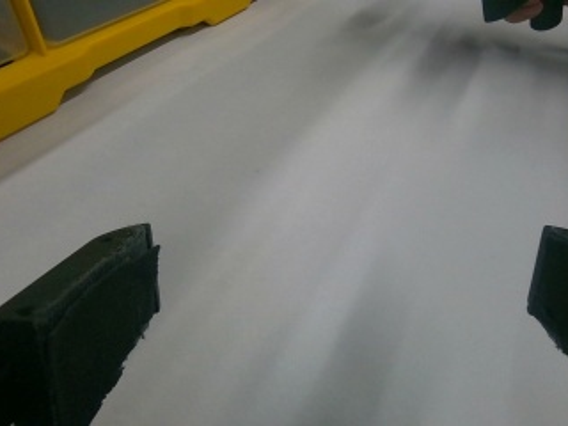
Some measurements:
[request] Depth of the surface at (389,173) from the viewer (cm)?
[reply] About 21.2 centimeters.
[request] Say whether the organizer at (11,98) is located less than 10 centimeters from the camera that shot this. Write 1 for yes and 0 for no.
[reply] 0
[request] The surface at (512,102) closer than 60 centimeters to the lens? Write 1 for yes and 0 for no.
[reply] 1
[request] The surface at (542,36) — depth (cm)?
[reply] About 36.3 centimeters.
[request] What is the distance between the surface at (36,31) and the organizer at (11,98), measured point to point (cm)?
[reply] About 3.7 centimeters.
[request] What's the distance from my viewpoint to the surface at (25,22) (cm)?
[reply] About 19.2 centimeters.
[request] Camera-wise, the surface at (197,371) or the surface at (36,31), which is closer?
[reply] The surface at (197,371).
